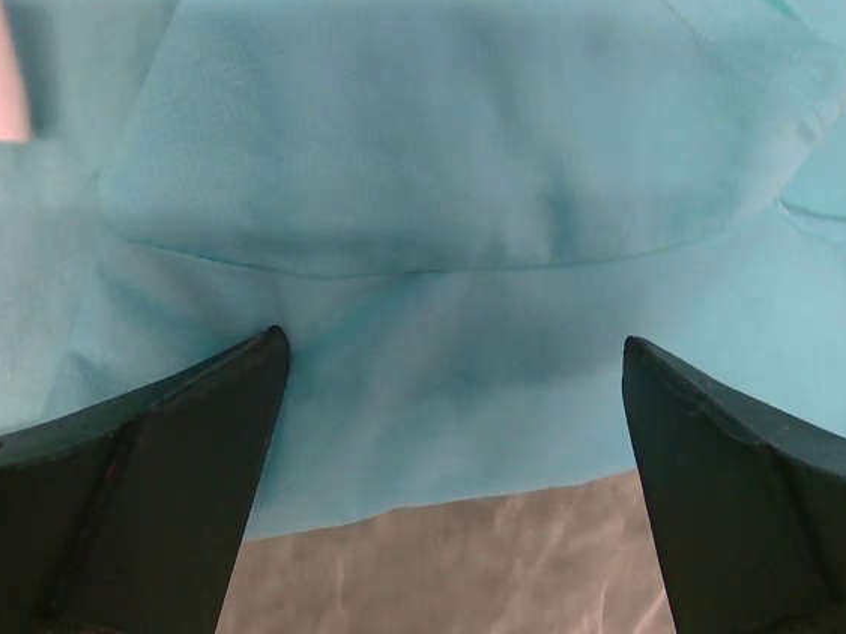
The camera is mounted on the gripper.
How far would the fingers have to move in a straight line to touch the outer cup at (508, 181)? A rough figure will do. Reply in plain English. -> The camera can't see the outer cup from here.
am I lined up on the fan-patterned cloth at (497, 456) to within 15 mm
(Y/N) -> I don't see the fan-patterned cloth anywhere in the frame.
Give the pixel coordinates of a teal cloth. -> (448, 138)
